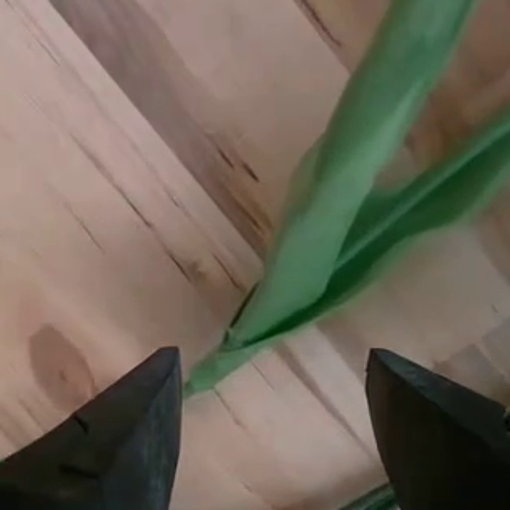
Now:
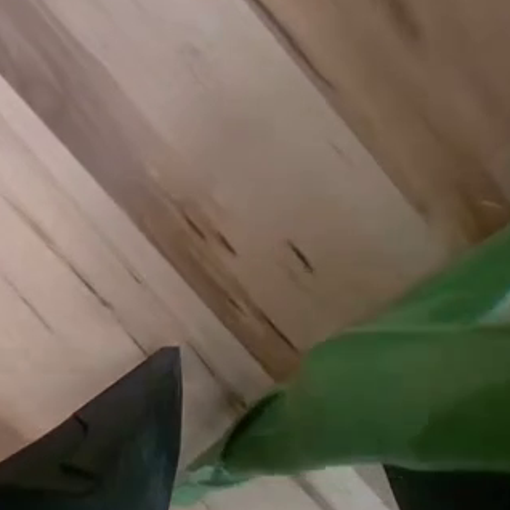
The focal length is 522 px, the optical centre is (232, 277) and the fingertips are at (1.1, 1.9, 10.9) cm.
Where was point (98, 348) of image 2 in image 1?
[141, 265]
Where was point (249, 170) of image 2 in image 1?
[271, 112]
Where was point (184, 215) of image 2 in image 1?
[217, 148]
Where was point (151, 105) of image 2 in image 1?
[194, 57]
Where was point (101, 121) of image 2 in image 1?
[153, 70]
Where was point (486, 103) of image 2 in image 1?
[462, 62]
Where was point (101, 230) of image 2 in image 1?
[149, 161]
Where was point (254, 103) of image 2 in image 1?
[279, 57]
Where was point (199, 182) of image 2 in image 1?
[231, 121]
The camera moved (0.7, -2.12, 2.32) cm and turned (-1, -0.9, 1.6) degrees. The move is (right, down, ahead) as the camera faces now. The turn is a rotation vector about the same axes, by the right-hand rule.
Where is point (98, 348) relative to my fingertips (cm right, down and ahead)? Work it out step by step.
Same point in image 1: (141, 265)
Lens distortion: small
Without the rotation = (141, 265) rotated by (1, 0.9, -1.6) degrees = (149, 258)
Shift in y = 258 - 348 = -90 px
Pixels from centre = 258 - 277 = -19 px
Depth = (focal length * move down - pixels from centre * move ahead) / shift = (522 * (-2.12) - (-19) * 2.32) / (-90) = (-1106.64 - (-44.08)) / (-90) = -1062.56 / (-90) = 11.8 cm
Right of the camera = (x - centre x) * depth / focal length = (98 - 232) * 11.8 / 522 = -3.0 cm
Down from the camera = (y - centre y) * depth / focal length = (348 - 277) * 11.8 / 522 = 1.6 cm
From the fingertips = (right, down, depth) - fingertips = (-3.0, 1.6, 11.8) - (1.1, 1.9, 10.9) = (-4.1, -0.3, 0.9) cm
Between the fingers? maybe
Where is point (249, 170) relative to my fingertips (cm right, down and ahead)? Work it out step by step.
Same point in image 1: (271, 112)
Lens distortion: small
Without the rotation = (271, 112) rotated by (1, 0.9, -1.6) degrees = (275, 101)
Shift in y = 101 - 170 = -69 px
Pixels from centre = 101 - 277 = -176 px
Depth = (focal length * move down - pixels from centre * move ahead) / shift = (522 * (-2.12) - (-176) * 2.32) / (-69) = (-1106.64 - (-408.32)) / (-69) = -698.32 / (-69) = 10.1 cm
Right of the camera = (x - centre x) * depth / focal length = (249 - 232) * 10.1 / 522 = 0.3 cm
Down from the camera = (y - centre y) * depth / focal length = (170 - 277) * 10.1 / 522 = -2.1 cm
From the fingertips = (right, down, depth) - fingertips = (0.3, -2.1, 10.1) - (1.1, 1.9, 10.9) = (-0.8, -4.0, -0.8) cm
Between the fingers? no
